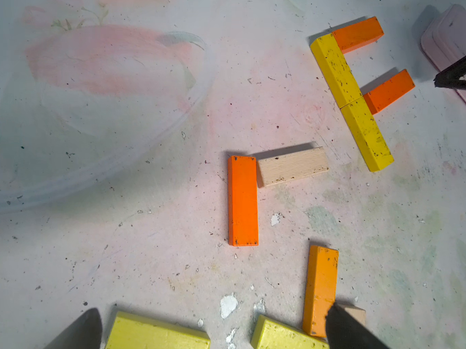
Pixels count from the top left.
<question>Estimate the vertical offset, in the gripper's frame, from the end-effector axis to the orange wooden plank near <398, 85>.</question>
<answer>0.053 metres up.</answer>
<question>Distance the end effector must still advance to draw even with the yellow block near <151, 341>?</question>
<answer>Approximately 0.056 metres.</answer>
<question>How much further along its pointing direction must the tool tip go to reach the level of the orange wooden plank near <398, 85>?</question>
<answer>Approximately 0.272 metres.</answer>
<question>how far till the fingertips are even with the orange block near <242, 166></question>
<answer>Approximately 0.160 metres.</answer>
<question>If the gripper were to line up with the yellow block near <151, 341>, would it shift left or right?</question>
<answer>Left.</answer>
<question>Please check if the fingers are aligned to the orange block near <242, 166> within 0.02 metres. Yes or no?</question>
<answer>No.</answer>
